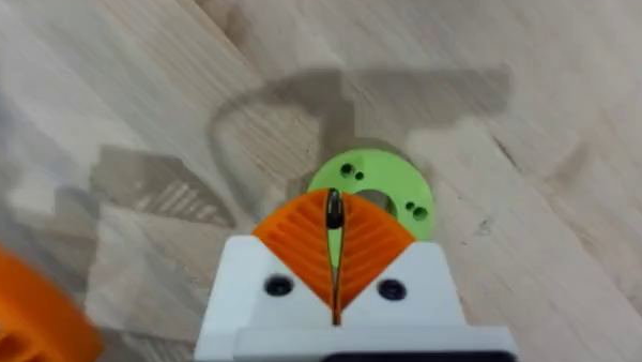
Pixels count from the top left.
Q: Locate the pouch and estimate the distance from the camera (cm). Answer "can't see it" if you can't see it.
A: can't see it
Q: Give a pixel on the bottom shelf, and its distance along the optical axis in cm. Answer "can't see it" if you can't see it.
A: can't see it
Q: What's the distance to the surface at (483, 186) from the camera position? No need to be exact.
A: About 28 cm
